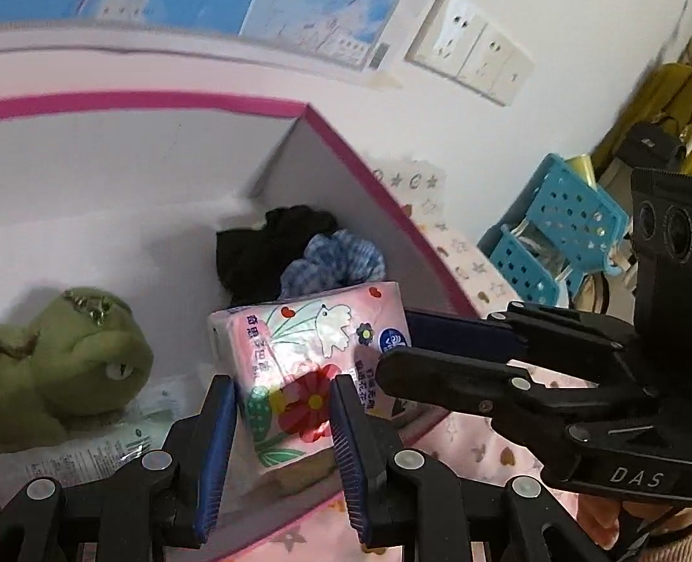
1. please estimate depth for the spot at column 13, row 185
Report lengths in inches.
7.1 inches
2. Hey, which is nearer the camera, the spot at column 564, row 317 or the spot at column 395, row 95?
The spot at column 564, row 317
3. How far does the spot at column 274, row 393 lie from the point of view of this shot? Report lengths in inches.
4.6 inches
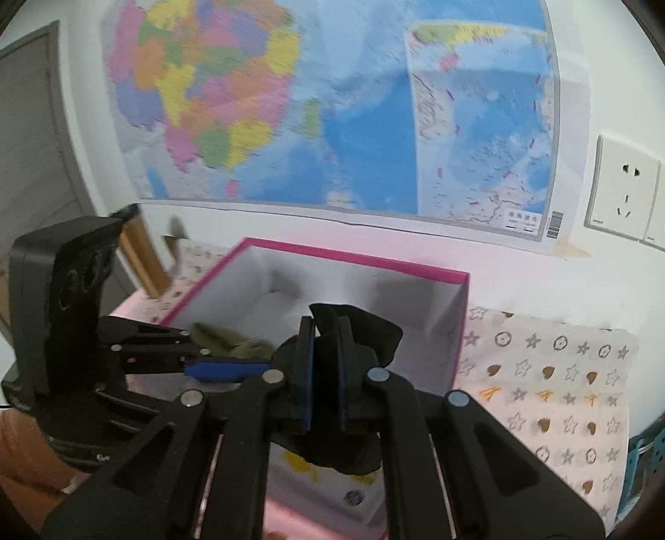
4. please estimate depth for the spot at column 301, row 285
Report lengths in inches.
14.5 inches
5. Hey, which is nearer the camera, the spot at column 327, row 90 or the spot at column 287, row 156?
The spot at column 327, row 90
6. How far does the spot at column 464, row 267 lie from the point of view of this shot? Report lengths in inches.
10.2 inches
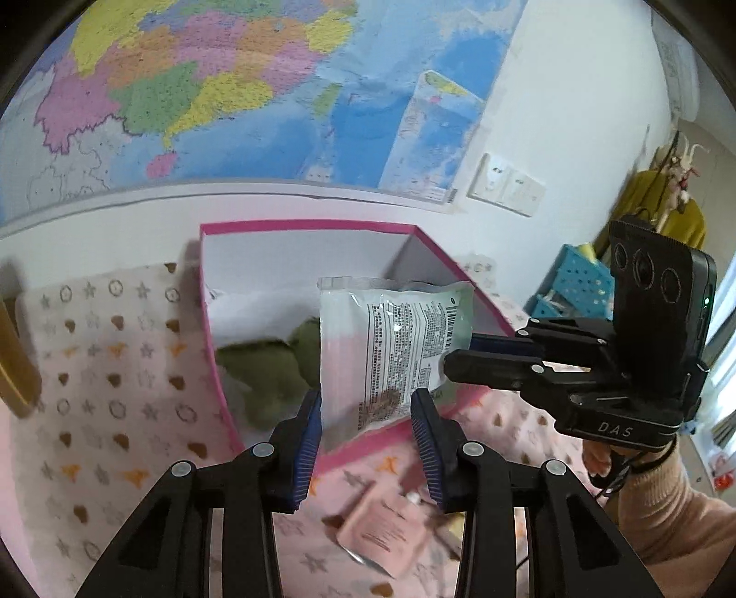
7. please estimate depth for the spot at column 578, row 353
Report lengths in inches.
5.9 inches
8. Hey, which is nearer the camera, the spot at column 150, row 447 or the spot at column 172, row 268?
The spot at column 150, row 447
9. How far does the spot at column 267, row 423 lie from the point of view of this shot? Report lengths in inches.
8.2 inches
